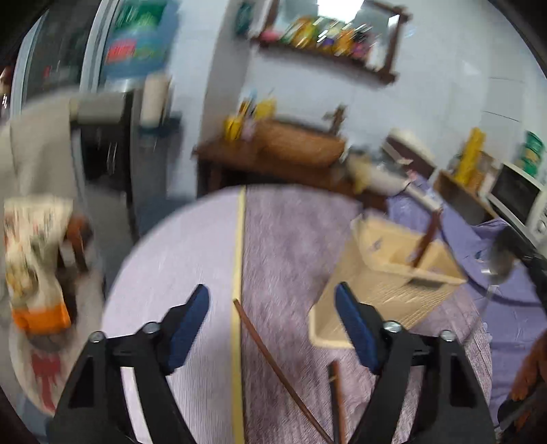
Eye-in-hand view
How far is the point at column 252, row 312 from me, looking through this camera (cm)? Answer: It's about 26.2 centimeters away.
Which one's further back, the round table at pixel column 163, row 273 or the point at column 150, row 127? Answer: I think the point at column 150, row 127.
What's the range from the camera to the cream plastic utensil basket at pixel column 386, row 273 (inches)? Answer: Somewhere near 5.9 inches.
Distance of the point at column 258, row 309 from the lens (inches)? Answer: Its depth is about 10.5 inches.
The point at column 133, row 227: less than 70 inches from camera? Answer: yep
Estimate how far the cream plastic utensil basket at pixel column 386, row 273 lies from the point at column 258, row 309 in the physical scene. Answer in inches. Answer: I get 6.9 inches.
